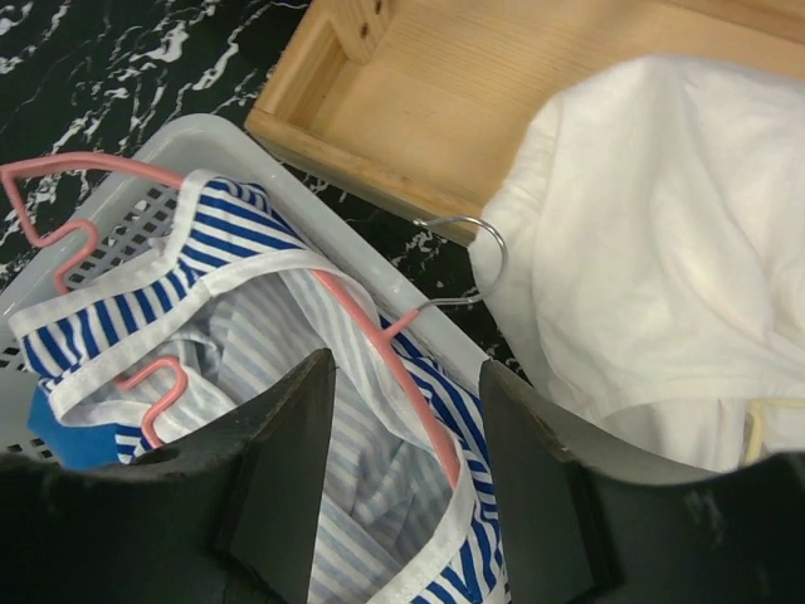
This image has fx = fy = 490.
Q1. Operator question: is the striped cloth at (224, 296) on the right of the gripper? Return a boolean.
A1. false

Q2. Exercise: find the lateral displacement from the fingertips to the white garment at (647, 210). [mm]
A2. Approximately 126 mm to the right.

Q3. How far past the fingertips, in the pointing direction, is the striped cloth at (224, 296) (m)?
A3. I'd say 0.088 m.

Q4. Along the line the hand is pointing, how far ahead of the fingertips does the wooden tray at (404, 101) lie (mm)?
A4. Looks like 280 mm.

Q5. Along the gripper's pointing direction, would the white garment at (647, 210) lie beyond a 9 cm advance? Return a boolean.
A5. true

